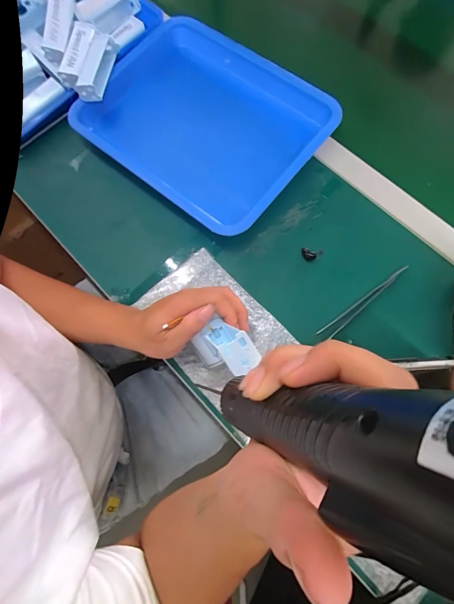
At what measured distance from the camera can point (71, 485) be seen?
0.30 meters

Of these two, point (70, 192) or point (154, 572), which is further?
point (70, 192)

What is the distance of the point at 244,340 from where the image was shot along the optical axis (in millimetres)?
262

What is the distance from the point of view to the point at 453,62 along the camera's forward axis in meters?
0.70

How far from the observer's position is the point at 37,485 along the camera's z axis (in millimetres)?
247

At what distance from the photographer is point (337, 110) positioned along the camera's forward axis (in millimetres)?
442

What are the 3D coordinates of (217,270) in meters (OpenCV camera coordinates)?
(-0.012, -0.042, 0.430)

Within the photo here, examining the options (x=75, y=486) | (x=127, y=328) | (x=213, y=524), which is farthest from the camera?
(x=127, y=328)

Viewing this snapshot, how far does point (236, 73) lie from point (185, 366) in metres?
0.47

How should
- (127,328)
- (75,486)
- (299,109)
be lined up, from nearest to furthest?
(75,486), (127,328), (299,109)

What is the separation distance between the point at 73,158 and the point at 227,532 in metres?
0.56

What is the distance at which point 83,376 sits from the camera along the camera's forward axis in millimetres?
393

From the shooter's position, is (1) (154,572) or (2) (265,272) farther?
(2) (265,272)

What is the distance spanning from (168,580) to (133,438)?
0.28 meters

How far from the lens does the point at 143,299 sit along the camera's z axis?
43.7cm

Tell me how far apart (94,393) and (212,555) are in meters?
0.24

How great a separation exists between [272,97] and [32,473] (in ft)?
1.83

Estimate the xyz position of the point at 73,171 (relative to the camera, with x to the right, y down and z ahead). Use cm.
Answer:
(-25.1, -21.6, 53.8)

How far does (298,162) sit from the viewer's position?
0.43 m

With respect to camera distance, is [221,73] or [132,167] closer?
[132,167]

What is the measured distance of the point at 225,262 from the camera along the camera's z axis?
44.7 centimetres

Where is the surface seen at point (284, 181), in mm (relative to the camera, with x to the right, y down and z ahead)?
(78, -163, 436)

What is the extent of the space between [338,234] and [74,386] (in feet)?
1.24
